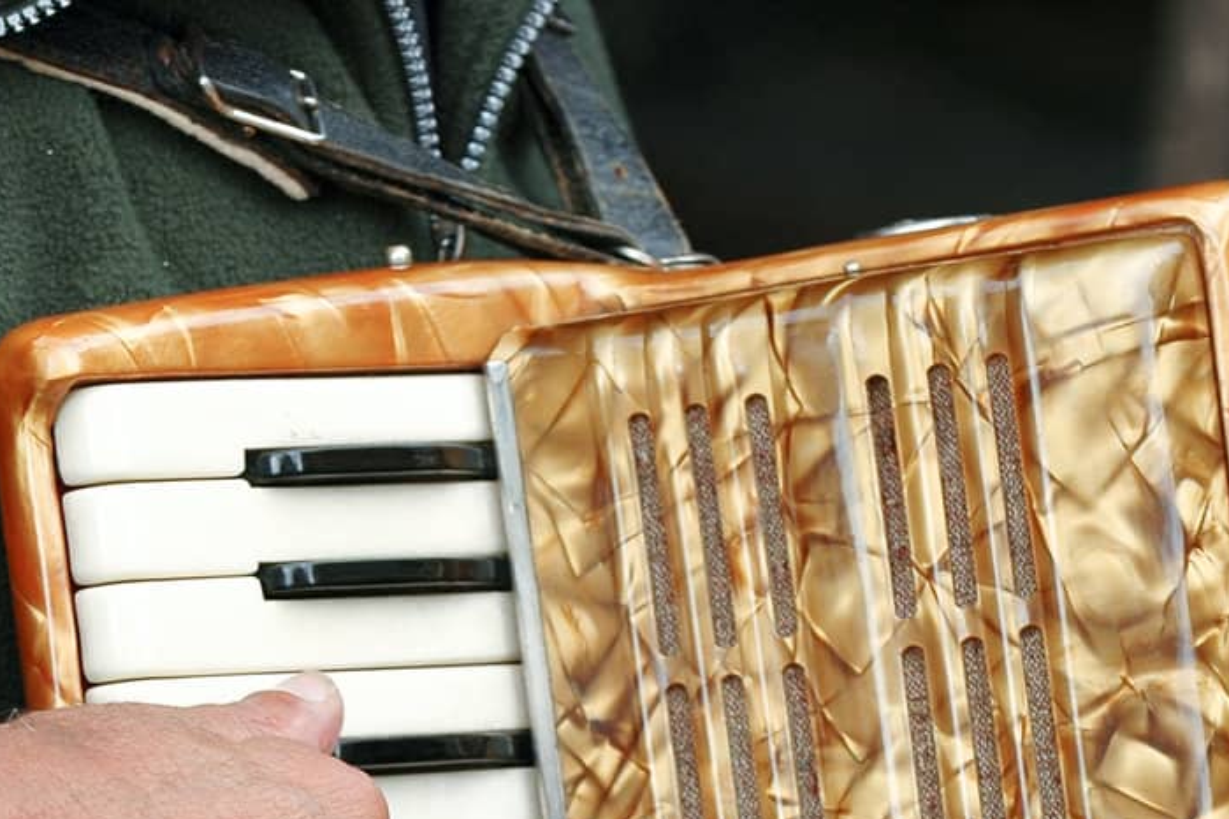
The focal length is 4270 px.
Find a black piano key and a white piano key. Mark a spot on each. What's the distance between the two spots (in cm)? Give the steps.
Black piano key: at (382, 577), depth: about 86.2 cm
White piano key: at (271, 528), depth: about 86.3 cm
Difference across the image: about 2.4 cm
Depth difference = 86.3 - 86.2 = 0.1 cm
Total distance = sqrt(difference across the image^2 + depth difference^2) = sqrt(2.4^2 + 0.1^2) = 2.4 cm
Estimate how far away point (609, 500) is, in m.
0.86
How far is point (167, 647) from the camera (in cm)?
85.8
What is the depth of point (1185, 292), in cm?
82.3
